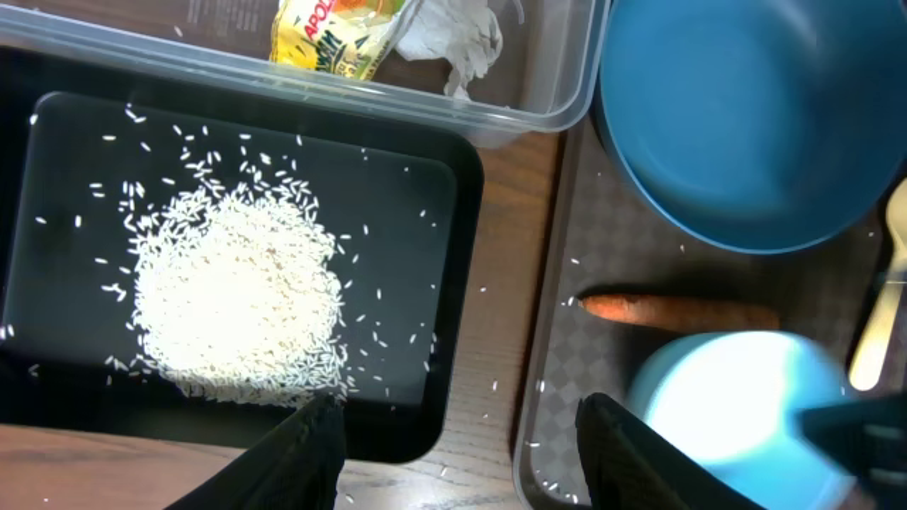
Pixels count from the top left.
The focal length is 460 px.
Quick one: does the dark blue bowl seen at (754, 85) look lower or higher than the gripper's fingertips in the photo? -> higher
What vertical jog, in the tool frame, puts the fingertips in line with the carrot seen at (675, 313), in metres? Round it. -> down: 0.09
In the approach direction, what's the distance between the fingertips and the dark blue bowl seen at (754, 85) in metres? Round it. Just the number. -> 0.26
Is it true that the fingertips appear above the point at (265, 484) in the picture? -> yes
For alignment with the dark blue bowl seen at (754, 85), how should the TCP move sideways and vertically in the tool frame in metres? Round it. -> right: 0.20 and up: 0.04
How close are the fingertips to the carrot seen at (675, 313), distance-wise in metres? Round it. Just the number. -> 0.24
